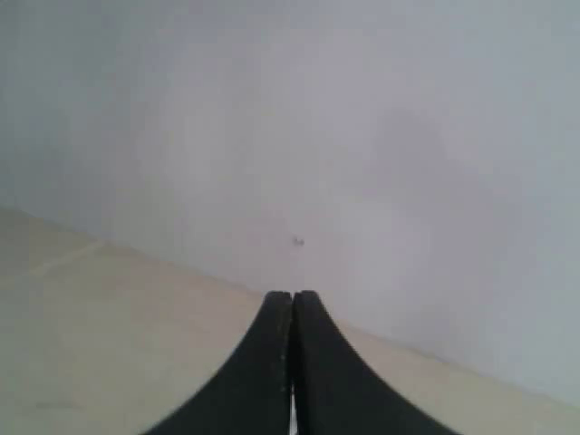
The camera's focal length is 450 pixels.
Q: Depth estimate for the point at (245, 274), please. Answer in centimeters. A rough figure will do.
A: 81 centimeters
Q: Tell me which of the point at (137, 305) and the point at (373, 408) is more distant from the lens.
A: the point at (137, 305)
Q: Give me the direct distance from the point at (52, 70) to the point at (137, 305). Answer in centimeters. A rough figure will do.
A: 51 centimeters
